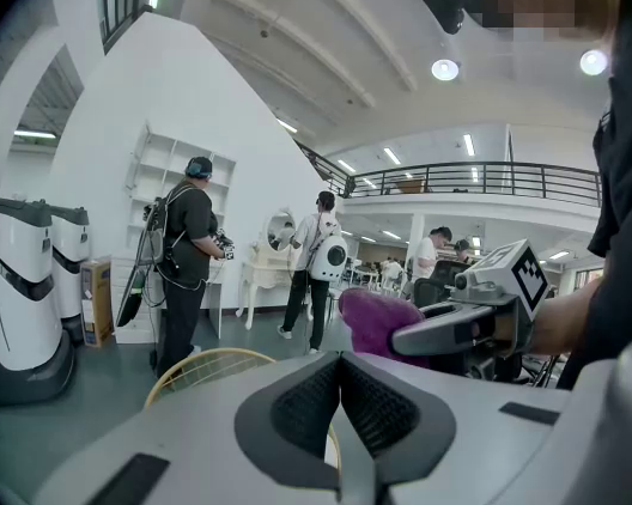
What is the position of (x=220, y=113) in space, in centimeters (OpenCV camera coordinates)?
(-118.1, -168.0, 180.6)

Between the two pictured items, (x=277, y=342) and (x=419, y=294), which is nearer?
(x=419, y=294)

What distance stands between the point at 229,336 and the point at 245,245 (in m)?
1.13

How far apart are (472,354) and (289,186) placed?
2.80 meters

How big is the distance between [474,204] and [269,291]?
13.583ft

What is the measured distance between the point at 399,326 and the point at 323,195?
1.95 metres

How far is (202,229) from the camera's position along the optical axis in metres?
1.06

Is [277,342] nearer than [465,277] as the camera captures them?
No

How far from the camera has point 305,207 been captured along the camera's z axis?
2.92 m

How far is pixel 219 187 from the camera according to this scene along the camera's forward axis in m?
1.96

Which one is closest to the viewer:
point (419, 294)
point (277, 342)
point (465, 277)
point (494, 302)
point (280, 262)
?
point (494, 302)

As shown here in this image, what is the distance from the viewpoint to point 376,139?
4.66 metres

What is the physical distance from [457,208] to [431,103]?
304.9 centimetres

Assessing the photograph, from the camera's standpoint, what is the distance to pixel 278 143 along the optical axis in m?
2.39

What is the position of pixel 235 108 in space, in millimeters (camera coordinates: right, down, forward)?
(-1054, -1813, 1898)

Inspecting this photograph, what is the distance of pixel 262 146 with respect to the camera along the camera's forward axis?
2259 mm

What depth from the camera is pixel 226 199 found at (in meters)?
1.97

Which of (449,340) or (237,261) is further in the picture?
(237,261)

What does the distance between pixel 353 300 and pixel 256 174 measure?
8.223ft

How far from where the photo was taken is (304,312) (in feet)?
9.55

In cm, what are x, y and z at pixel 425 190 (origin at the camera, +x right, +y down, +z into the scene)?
(257.1, -151.5, 375.2)

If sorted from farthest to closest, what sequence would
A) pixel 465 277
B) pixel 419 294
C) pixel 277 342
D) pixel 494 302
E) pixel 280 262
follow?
pixel 280 262, pixel 277 342, pixel 419 294, pixel 465 277, pixel 494 302

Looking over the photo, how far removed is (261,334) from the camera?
6.440 feet
